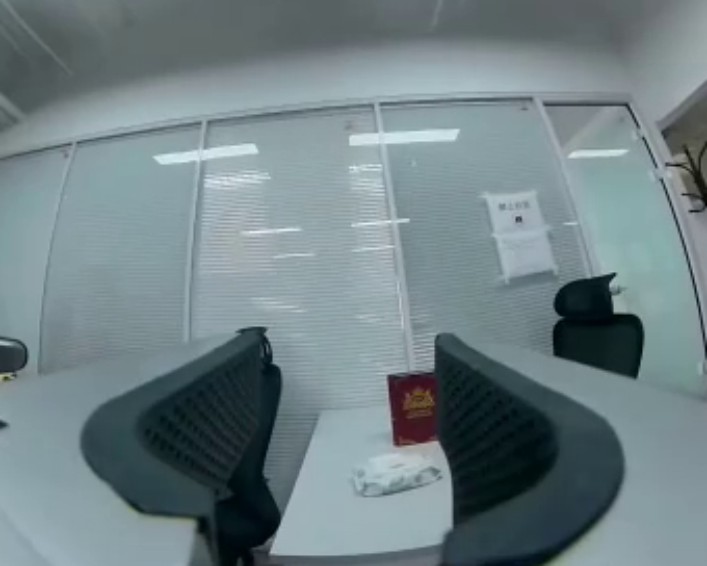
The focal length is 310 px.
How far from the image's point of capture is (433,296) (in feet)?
5.053

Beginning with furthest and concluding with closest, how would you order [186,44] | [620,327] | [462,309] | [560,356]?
[186,44]
[462,309]
[560,356]
[620,327]

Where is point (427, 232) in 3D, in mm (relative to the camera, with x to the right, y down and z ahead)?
(374, -247, 1570)

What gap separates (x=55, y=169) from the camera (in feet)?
5.326

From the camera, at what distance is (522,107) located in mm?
1650

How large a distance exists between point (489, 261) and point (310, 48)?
5.688 ft

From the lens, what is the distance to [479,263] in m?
1.554

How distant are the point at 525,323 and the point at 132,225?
2.178 meters

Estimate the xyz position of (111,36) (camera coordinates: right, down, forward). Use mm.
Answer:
(-2112, -1927, 1713)

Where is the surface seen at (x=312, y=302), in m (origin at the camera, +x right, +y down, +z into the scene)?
(-0.192, 0.097, 1.544)

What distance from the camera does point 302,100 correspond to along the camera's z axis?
1.650 m

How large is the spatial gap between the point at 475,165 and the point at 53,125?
303.8cm

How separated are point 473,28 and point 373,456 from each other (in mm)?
2541

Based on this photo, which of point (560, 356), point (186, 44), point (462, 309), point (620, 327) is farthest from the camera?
point (186, 44)

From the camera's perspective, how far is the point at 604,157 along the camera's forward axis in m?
1.656

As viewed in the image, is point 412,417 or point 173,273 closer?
point 412,417

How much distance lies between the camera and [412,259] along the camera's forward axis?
1559mm

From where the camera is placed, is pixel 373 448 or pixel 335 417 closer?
pixel 373 448

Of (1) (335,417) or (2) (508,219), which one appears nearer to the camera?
(1) (335,417)

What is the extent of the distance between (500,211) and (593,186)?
0.725 metres

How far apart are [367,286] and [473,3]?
2.263 m

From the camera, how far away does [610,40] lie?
1692 mm

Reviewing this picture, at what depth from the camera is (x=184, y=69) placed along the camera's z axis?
167.9 cm
